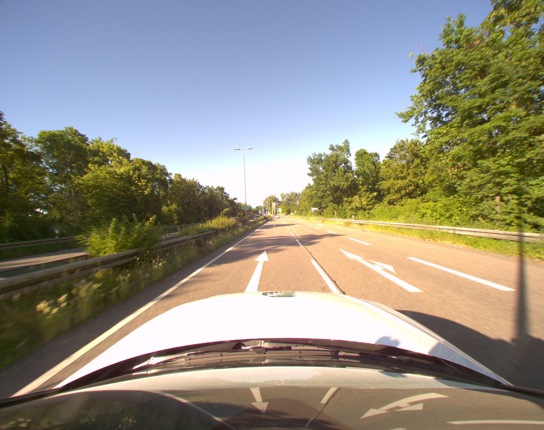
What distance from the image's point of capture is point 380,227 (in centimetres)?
1603

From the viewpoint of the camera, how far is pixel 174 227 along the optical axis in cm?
2677

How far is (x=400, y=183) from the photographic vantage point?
31391mm

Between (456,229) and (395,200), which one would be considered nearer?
(456,229)

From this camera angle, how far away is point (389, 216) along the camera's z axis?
64.2ft

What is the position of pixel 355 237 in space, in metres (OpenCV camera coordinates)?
(5.00, 1.48, 12.81)

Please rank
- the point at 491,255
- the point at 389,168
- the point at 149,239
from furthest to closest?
the point at 389,168, the point at 491,255, the point at 149,239

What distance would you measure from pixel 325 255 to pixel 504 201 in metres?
8.51

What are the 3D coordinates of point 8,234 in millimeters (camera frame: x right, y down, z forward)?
(-17818, 1335, 13544)

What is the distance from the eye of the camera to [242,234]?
54.0ft

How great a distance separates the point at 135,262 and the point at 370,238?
38.2ft

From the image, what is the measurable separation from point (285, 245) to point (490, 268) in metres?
7.11

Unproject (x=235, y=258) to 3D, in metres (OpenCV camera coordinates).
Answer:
(-1.41, 1.57, 7.16)

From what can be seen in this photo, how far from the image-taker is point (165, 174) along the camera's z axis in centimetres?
5912

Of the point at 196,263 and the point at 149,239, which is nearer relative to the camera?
the point at 149,239

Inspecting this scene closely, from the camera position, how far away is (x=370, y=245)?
952 cm

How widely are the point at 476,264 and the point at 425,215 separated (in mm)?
13681

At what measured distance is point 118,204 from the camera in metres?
23.4

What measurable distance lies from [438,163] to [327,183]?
63.6ft

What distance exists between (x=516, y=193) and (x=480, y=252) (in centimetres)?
371

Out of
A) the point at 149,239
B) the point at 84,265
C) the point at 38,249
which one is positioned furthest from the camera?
the point at 38,249

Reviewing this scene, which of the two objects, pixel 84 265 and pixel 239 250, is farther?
pixel 239 250

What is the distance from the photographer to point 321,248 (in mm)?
8958
